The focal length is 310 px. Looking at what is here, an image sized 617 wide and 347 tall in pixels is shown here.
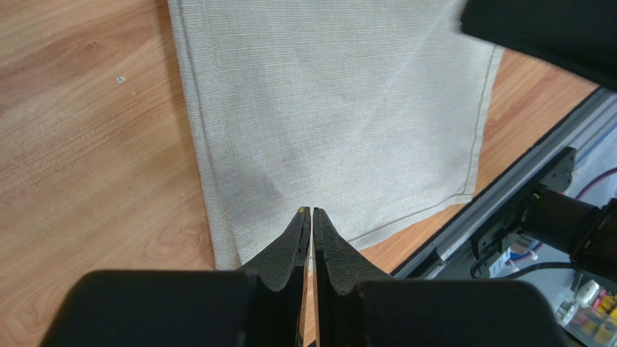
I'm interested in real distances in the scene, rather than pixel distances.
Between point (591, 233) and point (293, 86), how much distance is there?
0.35m

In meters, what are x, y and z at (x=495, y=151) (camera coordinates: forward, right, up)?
(0.325, 0.191, 0.027)

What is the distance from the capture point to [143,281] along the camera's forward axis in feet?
0.11

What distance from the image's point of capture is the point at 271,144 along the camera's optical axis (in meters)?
0.19

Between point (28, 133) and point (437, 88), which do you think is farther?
point (437, 88)

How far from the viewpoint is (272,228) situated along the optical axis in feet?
0.69

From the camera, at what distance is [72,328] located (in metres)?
0.03

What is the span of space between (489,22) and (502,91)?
0.748 feet

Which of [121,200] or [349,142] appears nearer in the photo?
[121,200]

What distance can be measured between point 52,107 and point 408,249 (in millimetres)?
285

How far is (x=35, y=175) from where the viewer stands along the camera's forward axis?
134 mm

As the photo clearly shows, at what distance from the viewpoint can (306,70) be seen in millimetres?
182

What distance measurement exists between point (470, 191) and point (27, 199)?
34.0cm

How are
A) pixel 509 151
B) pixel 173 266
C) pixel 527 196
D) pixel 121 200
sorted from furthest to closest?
pixel 527 196 → pixel 509 151 → pixel 173 266 → pixel 121 200

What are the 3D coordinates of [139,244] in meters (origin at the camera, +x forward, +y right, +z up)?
(0.168, -0.094, -0.036)

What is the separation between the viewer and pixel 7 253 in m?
0.14

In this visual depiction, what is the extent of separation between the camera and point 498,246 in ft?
1.25

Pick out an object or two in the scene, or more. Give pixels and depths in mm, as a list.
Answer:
- cloth (326, 108): 198 mm
